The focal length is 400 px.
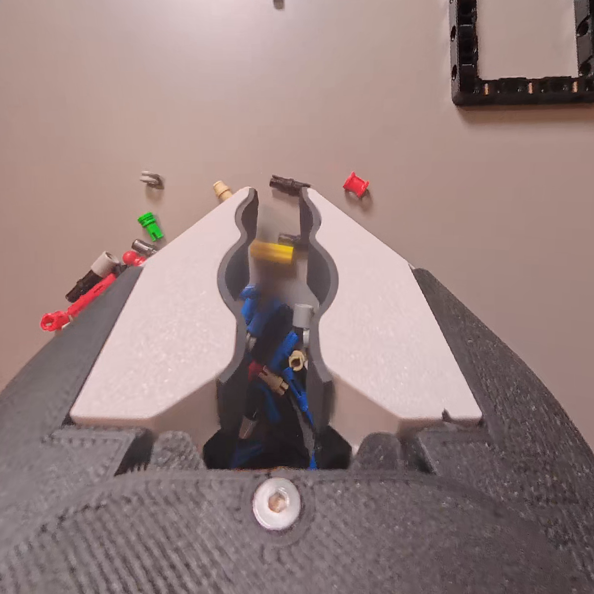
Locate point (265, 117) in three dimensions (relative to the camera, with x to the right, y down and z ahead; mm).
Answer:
(-13, -75, 155)

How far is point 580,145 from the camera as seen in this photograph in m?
0.152

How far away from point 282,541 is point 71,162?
0.166m

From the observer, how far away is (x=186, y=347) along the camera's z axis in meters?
0.077

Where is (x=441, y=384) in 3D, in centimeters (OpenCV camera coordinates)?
(2.5, 1.4, 7.4)

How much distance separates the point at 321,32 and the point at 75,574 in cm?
17.8

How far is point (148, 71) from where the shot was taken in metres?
0.155

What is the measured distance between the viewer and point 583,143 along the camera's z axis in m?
0.152

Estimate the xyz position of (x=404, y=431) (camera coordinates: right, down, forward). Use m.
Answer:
(0.017, 0.020, 0.068)

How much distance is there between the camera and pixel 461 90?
145mm

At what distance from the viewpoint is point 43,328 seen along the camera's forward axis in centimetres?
15.7

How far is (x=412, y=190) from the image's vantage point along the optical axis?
156 mm

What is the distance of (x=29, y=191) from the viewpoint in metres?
0.161

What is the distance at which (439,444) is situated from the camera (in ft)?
0.218
